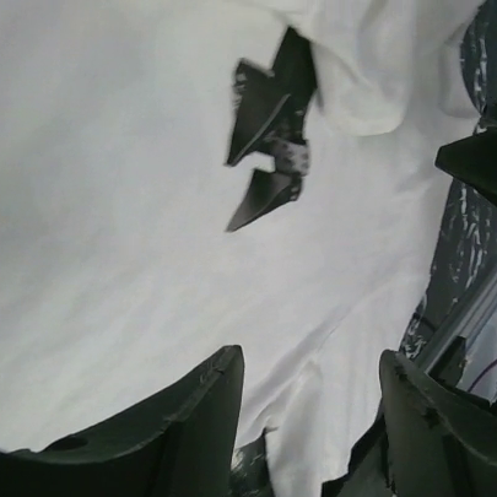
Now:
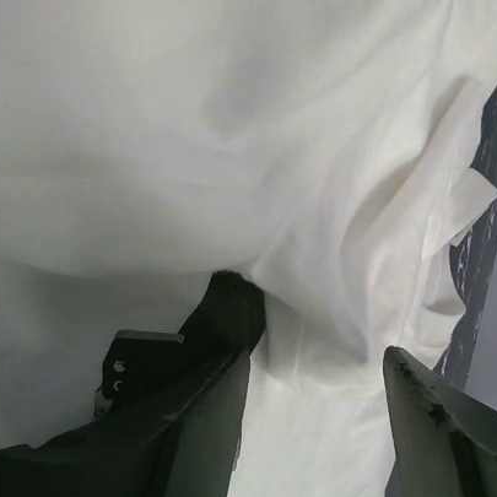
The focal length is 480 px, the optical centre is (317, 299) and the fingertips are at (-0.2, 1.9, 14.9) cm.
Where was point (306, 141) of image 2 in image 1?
out of view
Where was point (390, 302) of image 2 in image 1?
[395, 64]
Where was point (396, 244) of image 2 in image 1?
[396, 23]
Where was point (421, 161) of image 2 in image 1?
out of view
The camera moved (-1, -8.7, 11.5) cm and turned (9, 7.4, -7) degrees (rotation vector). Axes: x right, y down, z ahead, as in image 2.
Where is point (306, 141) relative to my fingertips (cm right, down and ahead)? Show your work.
In image 1: out of view, so can't triangulate
Depth by eye ≈ 13.3 cm
Right of the camera = (x − centre x) × depth ÷ focal length = (306 − 317) × 13.3 ÷ 480 = -0.3 cm
Down from the camera = (y − centre y) × depth ÷ focal length = (141 − 299) × 13.3 ÷ 480 = -4.4 cm
Offset = (right, down, depth) − fingertips = (-0.3, -4.4, 13.3) − (-0.2, 1.9, 14.9) = (-0.1, -6.3, -1.6) cm
Would closing now pinch that exact spot? no
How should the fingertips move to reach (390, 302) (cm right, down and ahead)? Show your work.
In image 1: (395, 64)
Lens distortion: small
With the camera's turn undone = (395, 64) rotated by (-9, -7.4, 7) degrees = (351, 161)
Disparity in y = 161 − 302 = -141 px
Pixels from centre = 161 − 299 = -138 px
Depth = (focal length × move down − pixels from centre × move ahead) ÷ disparity = (480 × (-8.7) − (-138) × 11.5) ÷ (-141) = (-4176 − (-1587)) ÷ (-141) = -2589 ÷ (-141) = 18.4 cm
Right of the camera = (x − centre x) × depth ÷ focal length = (390 − 317) × 18.4 ÷ 480 = 2.8 cm
Down from the camera = (y − centre y) × depth ÷ focal length = (302 − 299) × 18.4 ÷ 480 = 0.1 cm
Offset = (right, down, depth) − fingertips = (2.8, 0.1, 18.4) − (-0.2, 1.9, 14.9) = (3.0, -1.8, 3.5) cm
Would closing now pinch that exact spot? no
